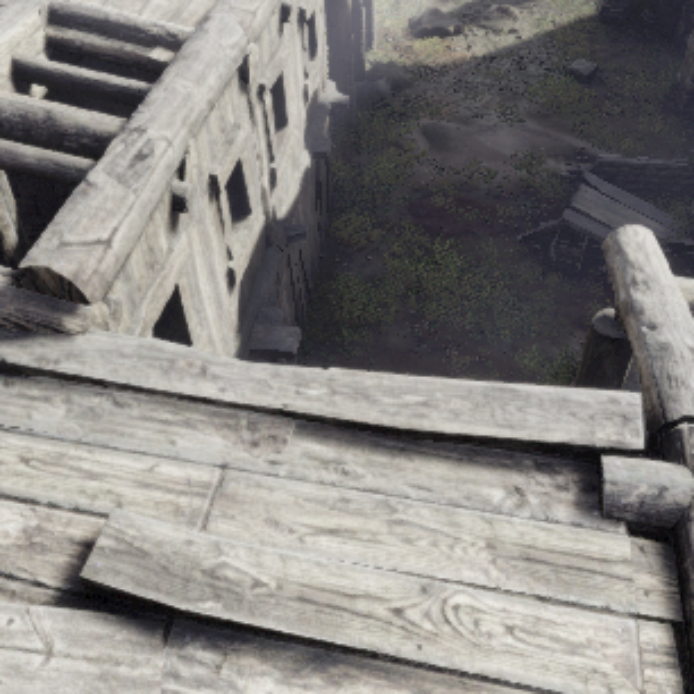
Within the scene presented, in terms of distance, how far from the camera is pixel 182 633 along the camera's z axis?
3.32 m

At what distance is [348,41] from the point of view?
15.9m

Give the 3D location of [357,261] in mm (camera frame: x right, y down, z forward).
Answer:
(158, -1624, 13676)

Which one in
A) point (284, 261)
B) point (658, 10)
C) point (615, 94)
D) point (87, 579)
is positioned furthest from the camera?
point (658, 10)

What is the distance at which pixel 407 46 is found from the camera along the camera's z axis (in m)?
21.2

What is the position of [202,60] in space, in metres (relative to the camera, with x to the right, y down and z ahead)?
(-1.39, -2.75, 6.78)

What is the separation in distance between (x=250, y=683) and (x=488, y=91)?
1876cm

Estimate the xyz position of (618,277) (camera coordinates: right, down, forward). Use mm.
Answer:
(2017, -529, 5551)

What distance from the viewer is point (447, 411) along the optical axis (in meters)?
4.06

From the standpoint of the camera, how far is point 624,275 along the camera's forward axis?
5.43 meters

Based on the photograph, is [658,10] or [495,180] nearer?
[495,180]

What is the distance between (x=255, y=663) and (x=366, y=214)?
1191cm

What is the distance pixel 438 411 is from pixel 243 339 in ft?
14.8

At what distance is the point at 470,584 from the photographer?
11.4 ft

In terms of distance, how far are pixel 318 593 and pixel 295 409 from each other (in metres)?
1.08

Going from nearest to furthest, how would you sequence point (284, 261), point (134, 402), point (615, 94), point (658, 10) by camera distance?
point (134, 402)
point (284, 261)
point (615, 94)
point (658, 10)

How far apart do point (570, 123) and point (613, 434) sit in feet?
53.0

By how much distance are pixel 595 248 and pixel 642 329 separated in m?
10.2

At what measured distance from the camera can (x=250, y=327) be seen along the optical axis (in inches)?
332

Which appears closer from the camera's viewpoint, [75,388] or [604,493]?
[604,493]

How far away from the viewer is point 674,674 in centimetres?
322

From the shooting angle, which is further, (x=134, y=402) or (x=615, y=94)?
(x=615, y=94)

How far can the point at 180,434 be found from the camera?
13.4 ft
